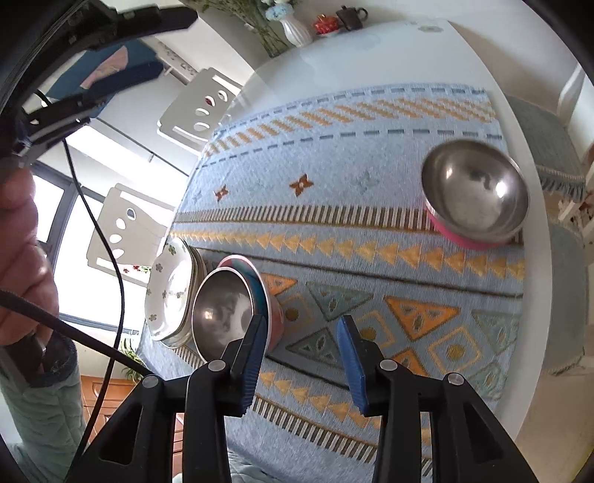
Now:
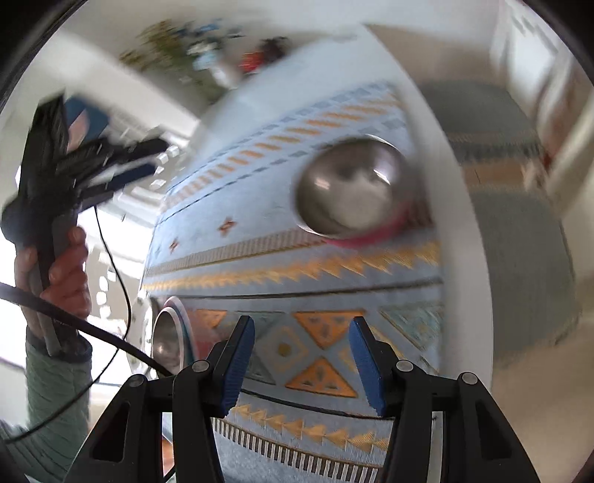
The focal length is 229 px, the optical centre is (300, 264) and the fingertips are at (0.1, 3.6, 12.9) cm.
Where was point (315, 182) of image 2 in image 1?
[440, 170]
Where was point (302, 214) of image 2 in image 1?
[427, 195]
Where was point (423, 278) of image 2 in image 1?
[510, 292]
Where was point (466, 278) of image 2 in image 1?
[539, 301]
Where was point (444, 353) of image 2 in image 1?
[512, 361]
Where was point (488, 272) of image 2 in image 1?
[551, 300]
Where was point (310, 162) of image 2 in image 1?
[434, 146]
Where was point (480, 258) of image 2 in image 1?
[549, 285]
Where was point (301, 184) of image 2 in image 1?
[428, 167]
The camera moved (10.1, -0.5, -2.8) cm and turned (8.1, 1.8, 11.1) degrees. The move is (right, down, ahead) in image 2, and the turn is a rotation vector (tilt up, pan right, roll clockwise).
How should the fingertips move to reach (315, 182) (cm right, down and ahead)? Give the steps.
Same point in image 1: (440, 170)
Lens distortion: too large to triangulate
Depth ≈ 23.3 cm
Right of the camera ≈ 1.6 cm
Down from the camera ≈ -8.7 cm
Offset = (right, down, depth) - fingertips = (1.6, -8.7, 23.3) - (0.1, 3.6, 12.9) = (1.5, -12.3, 10.4) cm
Between the fingers? no
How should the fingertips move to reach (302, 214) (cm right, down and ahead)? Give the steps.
Same point in image 1: (427, 195)
Lens distortion: too large to triangulate
Depth ≈ 22.0 cm
Right of the camera = (x - centre x) · depth / focal length = (302 - 300) · 22.0 / 229 = 0.2 cm
Down from the camera = (y - centre y) · depth / focal length = (214 - 264) · 22.0 / 229 = -4.8 cm
Offset = (right, down, depth) - fingertips = (0.2, -4.8, 22.0) - (0.1, 3.6, 12.9) = (0.1, -8.4, 9.1) cm
Between the fingers? no
